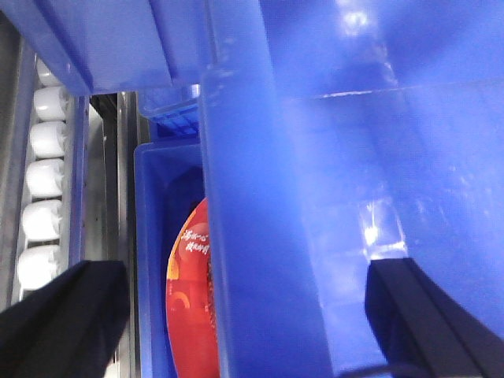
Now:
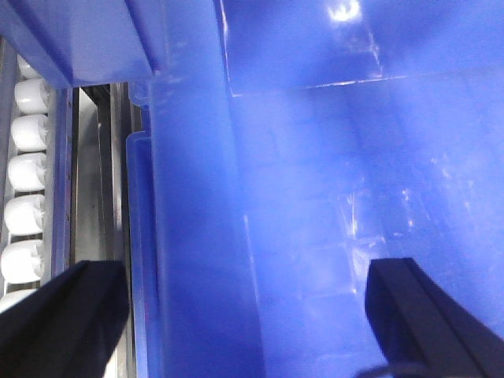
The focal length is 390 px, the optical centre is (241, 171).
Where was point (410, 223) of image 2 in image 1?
[430, 230]
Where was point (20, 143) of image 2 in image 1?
[38, 149]
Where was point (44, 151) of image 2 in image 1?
[62, 157]
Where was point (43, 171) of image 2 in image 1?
[61, 177]
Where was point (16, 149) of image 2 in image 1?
[34, 155]
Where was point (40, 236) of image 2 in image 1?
[56, 242]
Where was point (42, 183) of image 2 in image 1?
[60, 189]
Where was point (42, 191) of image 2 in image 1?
[60, 197]
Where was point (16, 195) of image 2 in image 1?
[33, 201]
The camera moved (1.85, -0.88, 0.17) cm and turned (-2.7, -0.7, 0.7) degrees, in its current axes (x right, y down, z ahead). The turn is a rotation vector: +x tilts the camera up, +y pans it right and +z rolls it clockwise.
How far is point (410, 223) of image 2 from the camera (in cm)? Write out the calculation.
Match in image 1: (430, 230)
Lens distortion: small
Corrected for the turn = (430, 230) rotated by (2.7, 0.7, -0.7) degrees = (435, 209)
Parallax in x = 435 − 410 = 25 px
Pixels from centre = 435 − 241 = 194 px
Depth = (focal length × move right − pixels from centre × move ahead) ÷ parallax = (390 × 1.85 − 194 × 0.17) ÷ 25 = (721.5 − 32.98) ÷ 25 = 688.52 ÷ 25 = 27.5 cm
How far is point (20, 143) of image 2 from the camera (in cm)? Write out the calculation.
Match in image 1: (38, 149)
Lens distortion: small
Corrected for the turn = (38, 149) rotated by (2.7, 0.7, -0.7) degrees = (43, 133)
Parallax in x = 43 − 20 = 23 px
Pixels from centre = 43 − 241 = -198 px
Depth = (focal length × move right − pixels from centre × move ahead) ÷ parallax = (390 × 1.85 − (-198) × 0.17) ÷ 23 = (721.5 − (-33.66)) ÷ 23 = 755.16 ÷ 23 = 32.8 cm
